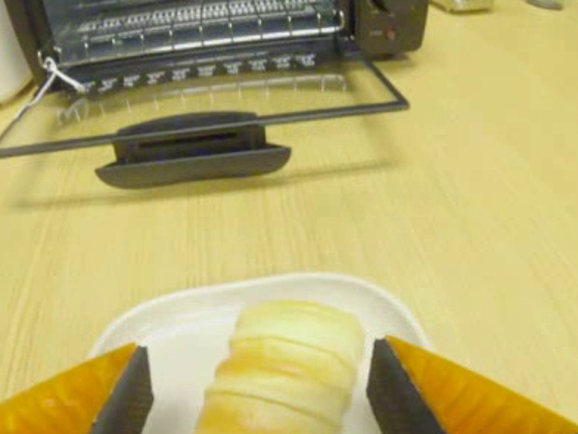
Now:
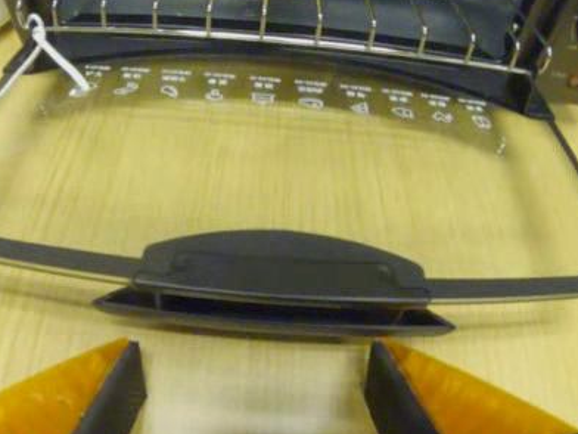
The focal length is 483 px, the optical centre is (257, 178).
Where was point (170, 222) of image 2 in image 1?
hidden
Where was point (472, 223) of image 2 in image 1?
[330, 123]
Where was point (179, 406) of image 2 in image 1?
[155, 231]
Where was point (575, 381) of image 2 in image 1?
[426, 188]
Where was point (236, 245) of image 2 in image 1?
[168, 122]
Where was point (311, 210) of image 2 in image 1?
hidden
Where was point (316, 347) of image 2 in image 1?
[234, 190]
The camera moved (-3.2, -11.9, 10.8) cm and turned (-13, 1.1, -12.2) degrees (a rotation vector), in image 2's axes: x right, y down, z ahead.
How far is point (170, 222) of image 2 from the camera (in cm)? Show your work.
In image 1: hidden, so can't triangulate
Depth ≈ 18.2 cm
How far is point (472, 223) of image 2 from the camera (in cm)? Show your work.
In image 1: (330, 123)
Lens distortion: too large to triangulate
Depth ≈ 18.5 cm
